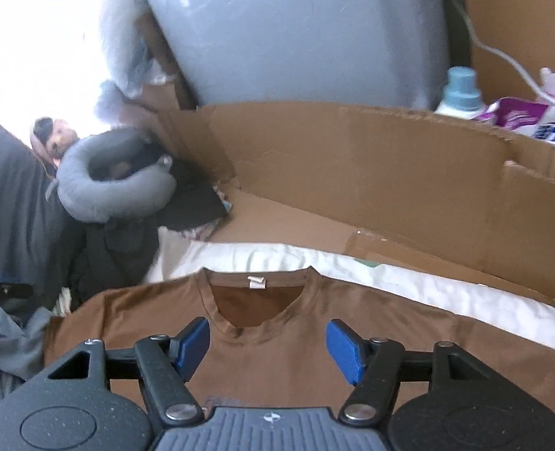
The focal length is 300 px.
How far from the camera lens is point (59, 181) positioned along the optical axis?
20.83 inches

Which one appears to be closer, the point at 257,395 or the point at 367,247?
the point at 257,395

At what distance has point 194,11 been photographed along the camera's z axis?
16.51 inches

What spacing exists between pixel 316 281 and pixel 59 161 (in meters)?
0.623

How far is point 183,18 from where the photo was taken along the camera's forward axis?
1.438ft

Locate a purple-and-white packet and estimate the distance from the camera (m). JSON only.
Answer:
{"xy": [522, 118], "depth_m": 0.251}

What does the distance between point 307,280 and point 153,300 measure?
273 mm

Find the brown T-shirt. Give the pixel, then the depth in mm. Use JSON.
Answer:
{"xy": [288, 355], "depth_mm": 374}

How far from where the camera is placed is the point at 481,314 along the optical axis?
31.5 centimetres

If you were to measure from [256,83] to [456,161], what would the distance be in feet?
1.119

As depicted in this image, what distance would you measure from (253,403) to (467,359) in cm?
34.1

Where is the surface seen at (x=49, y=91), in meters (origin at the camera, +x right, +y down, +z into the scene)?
(-0.544, -0.340, 0.526)

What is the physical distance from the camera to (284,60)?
411mm

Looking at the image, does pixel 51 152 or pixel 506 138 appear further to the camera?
pixel 51 152

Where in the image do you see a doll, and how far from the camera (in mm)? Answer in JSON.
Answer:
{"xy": [52, 135], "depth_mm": 535}

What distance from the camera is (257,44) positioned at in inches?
16.25

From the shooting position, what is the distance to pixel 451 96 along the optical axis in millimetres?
326

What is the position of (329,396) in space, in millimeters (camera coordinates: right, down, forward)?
(63, 204, 320)

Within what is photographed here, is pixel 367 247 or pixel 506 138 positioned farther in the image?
pixel 367 247

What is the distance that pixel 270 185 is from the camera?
60.4 centimetres

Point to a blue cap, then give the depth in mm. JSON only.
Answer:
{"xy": [460, 94], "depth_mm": 318}
